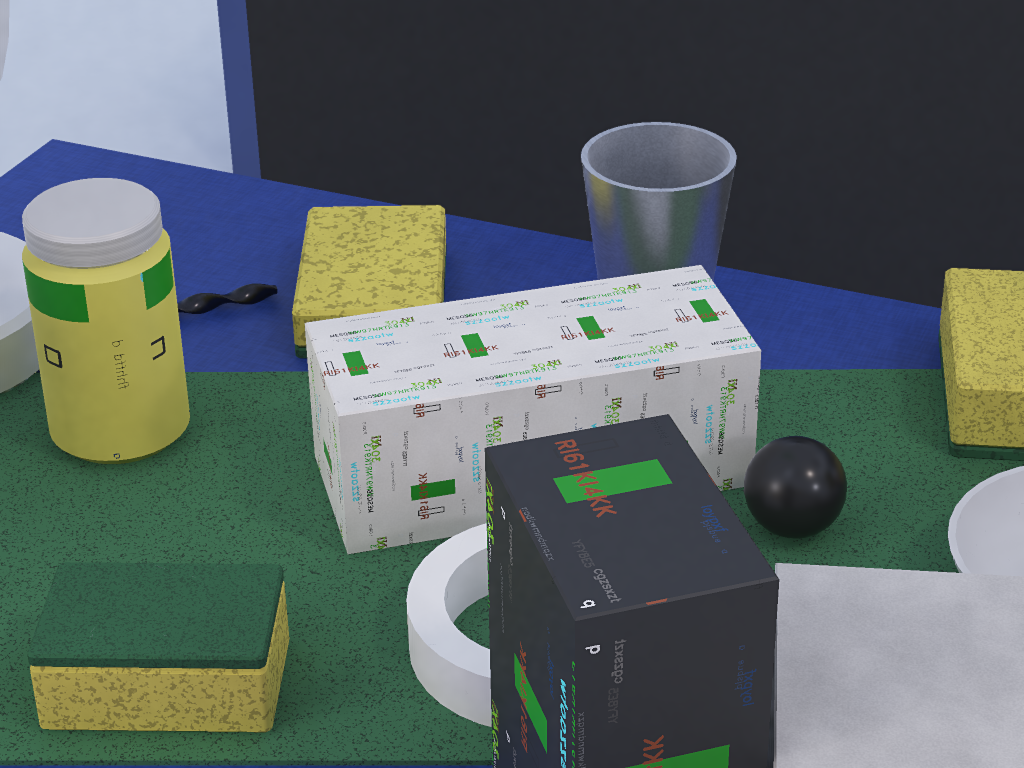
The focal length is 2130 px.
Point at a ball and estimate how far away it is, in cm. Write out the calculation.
Position in the image: (795, 487)
Edges: (744, 487), (846, 487)
Apparent size = 846 − 744 = 102 px
True size ≈ 4.2 cm
Depth = focal length × true size ÷ apparent size = 2130 × 4.2 ÷ 102 = 87.7 cm
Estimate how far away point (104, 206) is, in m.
0.905
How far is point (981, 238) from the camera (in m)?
1.304
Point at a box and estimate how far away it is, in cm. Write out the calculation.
Position in the image: (515, 383)
Edges: (314, 440), (759, 375)
Apparent size = √((759 − 314)² + (440 − 375)²) = 450 px
True size ≈ 19.3 cm
Depth = focal length × true size ÷ apparent size = 2130 × 19.3 ÷ 450 = 91.4 cm
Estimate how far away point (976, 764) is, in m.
0.666
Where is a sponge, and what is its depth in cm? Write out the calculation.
Position in the image: (368, 263)
Edges: (297, 282), (444, 280)
Apparent size = √((444 − 297)² + (282 − 280)²) = 147 px
True size ≈ 7.1 cm
Depth = focal length × true size ÷ apparent size = 2130 × 7.1 ÷ 147 = 102.9 cm
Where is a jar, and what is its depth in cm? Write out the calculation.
Position in the image: (105, 320)
Edges: (87, 179), (122, 463)
Apparent size = √((122 − 87)² + (463 − 179)²) = 286 px
True size ≈ 12.5 cm
Depth = focal length × true size ÷ apparent size = 2130 × 12.5 ÷ 286 = 93.1 cm
